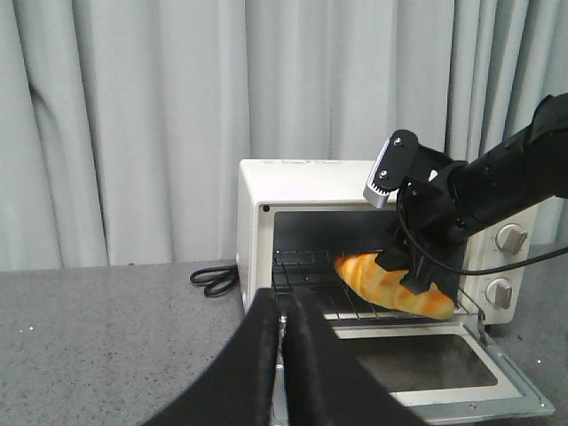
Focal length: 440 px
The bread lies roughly 419 mm from the fingertips.
